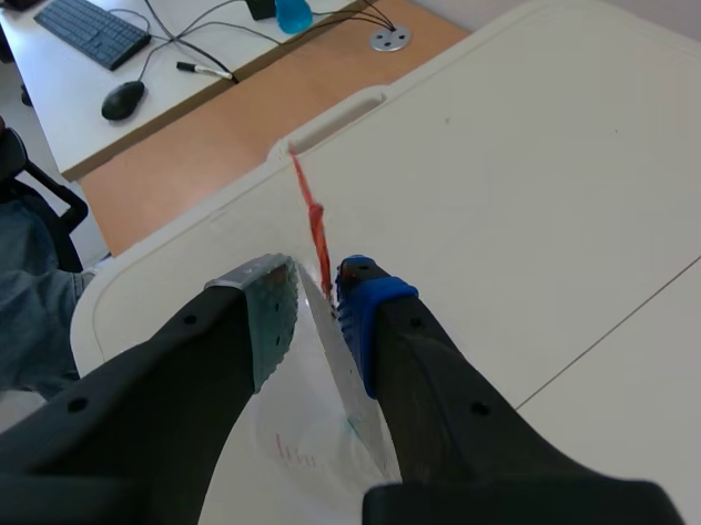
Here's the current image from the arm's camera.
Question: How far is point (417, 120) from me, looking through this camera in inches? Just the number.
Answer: 14.6

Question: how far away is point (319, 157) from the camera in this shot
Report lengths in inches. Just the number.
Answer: 14.5

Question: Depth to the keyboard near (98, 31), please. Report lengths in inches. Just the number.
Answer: 38.6

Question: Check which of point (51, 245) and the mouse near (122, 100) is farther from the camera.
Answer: point (51, 245)

